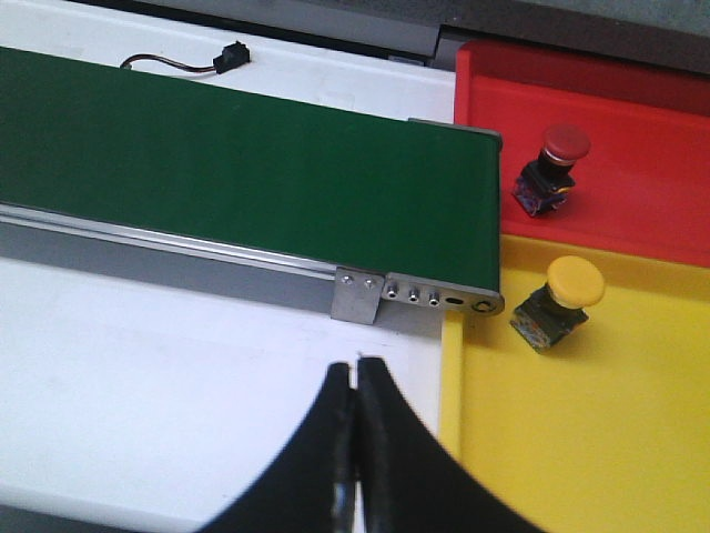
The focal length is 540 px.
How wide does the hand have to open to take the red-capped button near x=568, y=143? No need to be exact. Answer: About 4 centimeters.
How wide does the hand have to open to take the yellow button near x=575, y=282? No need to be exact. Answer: About 4 centimeters.
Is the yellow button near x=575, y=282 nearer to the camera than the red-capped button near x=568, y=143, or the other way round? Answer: The yellow button.
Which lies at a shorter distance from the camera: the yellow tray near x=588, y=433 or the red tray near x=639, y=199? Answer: The yellow tray.
